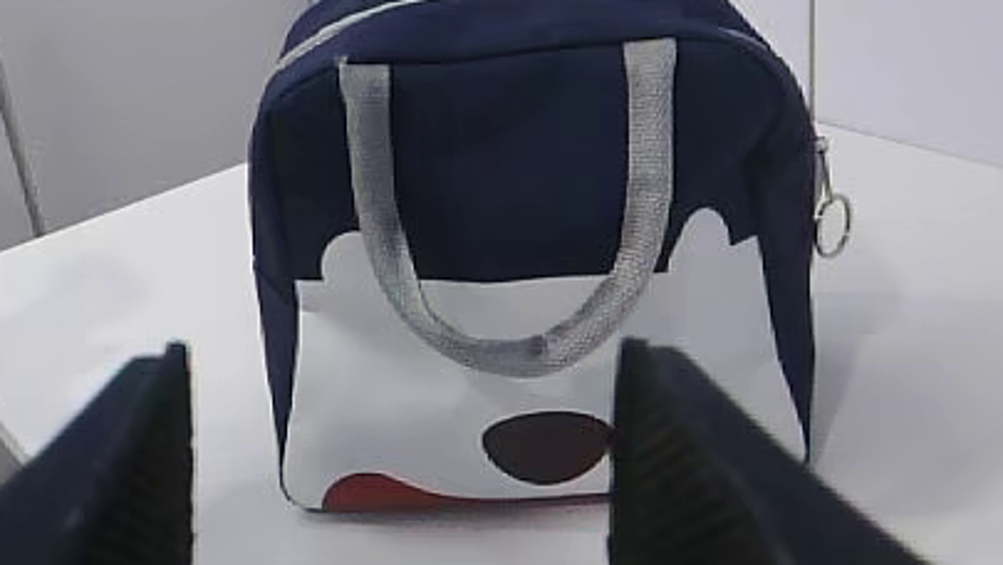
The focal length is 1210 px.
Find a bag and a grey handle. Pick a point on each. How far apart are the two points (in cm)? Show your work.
Bag: pixel (531, 159), depth ≈ 46.7 cm
Grey handle: pixel (595, 320), depth ≈ 44.6 cm
Offset across the image ≈ 6.3 cm
Depth offset = 46.7 - 44.6 = 2.1 cm
Distance = √(offset across the image² + depth offset²) = √(6.3² + 2.1²) = 6.6 cm
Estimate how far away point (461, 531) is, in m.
0.54
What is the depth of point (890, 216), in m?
0.75
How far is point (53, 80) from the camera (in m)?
1.25
